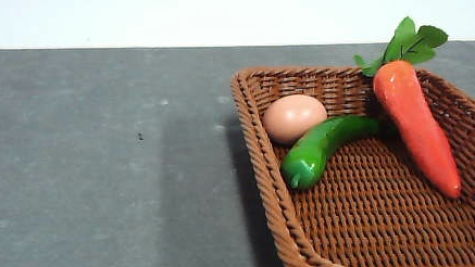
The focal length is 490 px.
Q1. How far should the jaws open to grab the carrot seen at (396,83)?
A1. The width of the carrot seen at (396,83) is 3.0 cm.

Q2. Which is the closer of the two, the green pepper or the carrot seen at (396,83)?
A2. Between the green pepper and the carrot seen at (396,83), the one closer to the camera is the green pepper.

